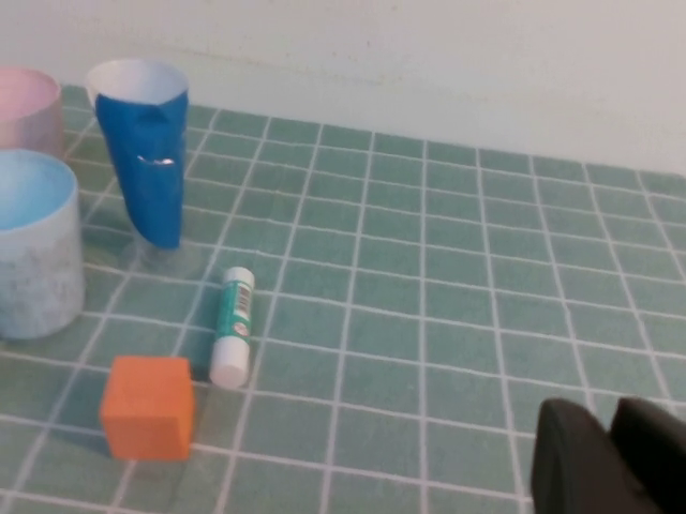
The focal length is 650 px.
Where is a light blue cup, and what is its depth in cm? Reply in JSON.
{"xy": [32, 245], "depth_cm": 30.5}
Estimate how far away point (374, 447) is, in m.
0.327
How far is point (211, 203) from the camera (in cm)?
46.3
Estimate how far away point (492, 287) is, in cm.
43.0
